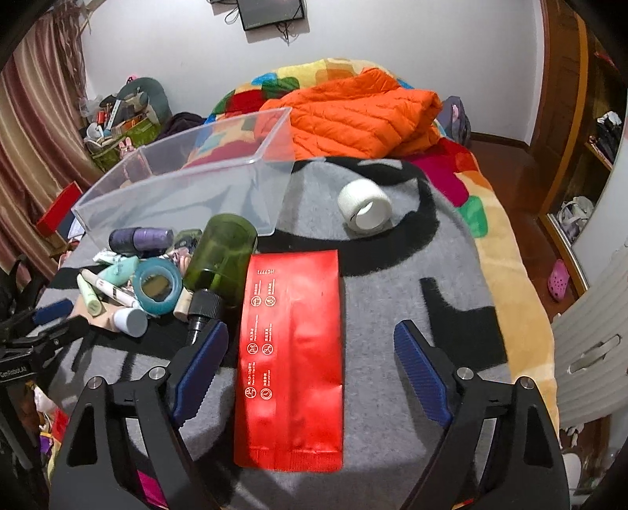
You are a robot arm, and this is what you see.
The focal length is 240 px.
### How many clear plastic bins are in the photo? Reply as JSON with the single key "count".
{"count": 1}

### Depth reading at the spot at (116, 345)? Answer in inches. Format: JSON
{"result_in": 5.5}

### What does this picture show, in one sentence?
It shows a gripper's open jaws over a bed where a red packet lies beside a cluster of small objects and an empty see-through container.

### Need to know if the spot at (424, 138) is further from the camera than the red pouch at (293, 353). Format: JSON
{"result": true}

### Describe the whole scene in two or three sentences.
A bed in a room is covered with a grey and black blanket, with a colourful patchwork cover and a puffy orange item behind it. On the blanket are a shiny red packet, a clear plastic bin, a white roll and a pile of small items including a green bottle and a blue tape roll. A dark gripper with blue pads reaches in from the bottom, and there are striped curtains on the left and open shelves on the right.

### Camera-to-spot at (197, 255) range? Answer in inches. Format: JSON
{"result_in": 5.7}

